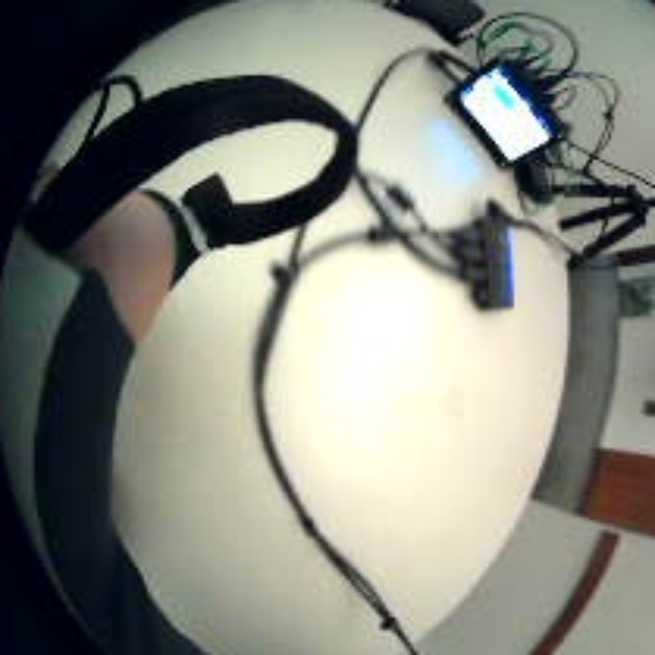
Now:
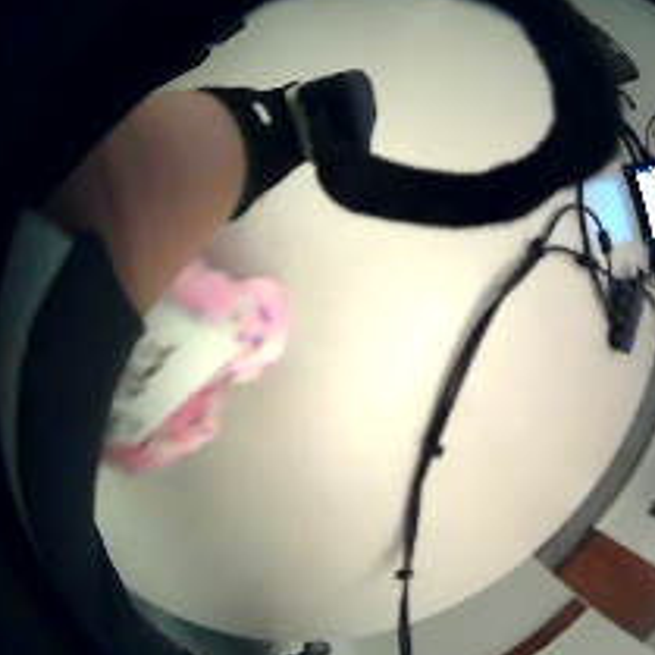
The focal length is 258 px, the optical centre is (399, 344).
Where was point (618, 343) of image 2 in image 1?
[486, 302]
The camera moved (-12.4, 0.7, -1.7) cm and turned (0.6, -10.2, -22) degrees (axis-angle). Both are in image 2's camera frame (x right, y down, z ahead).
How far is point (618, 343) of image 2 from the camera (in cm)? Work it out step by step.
In image 1: (486, 302)
Lens distortion: too large to triangulate
Estimated depth: about 21.6 cm
